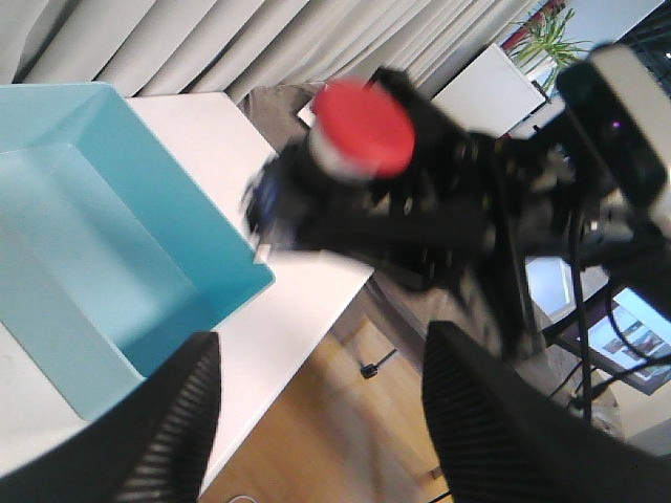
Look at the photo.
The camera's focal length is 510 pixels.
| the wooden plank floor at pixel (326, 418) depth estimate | 1777 millimetres. |
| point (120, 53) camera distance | 710 millimetres. |
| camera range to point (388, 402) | 2082 millimetres. |
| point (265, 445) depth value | 1528 millimetres. |
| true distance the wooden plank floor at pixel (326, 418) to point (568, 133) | 1694 millimetres. |
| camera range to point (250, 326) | 688 millimetres. |
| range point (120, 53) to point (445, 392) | 738 millimetres. |
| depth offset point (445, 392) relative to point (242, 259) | -522 millimetres. |
